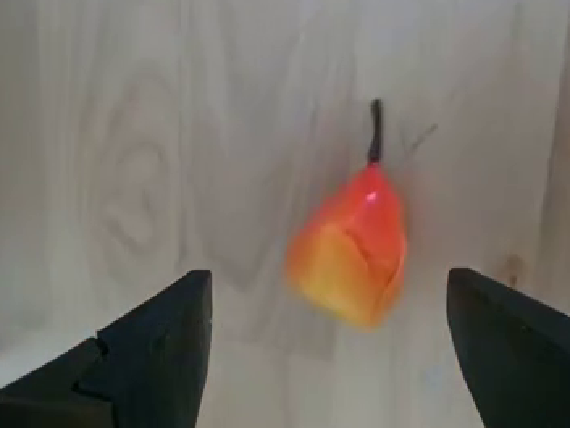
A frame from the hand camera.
distance from fingertips to the toy fruit at [351, 243]: 1 cm
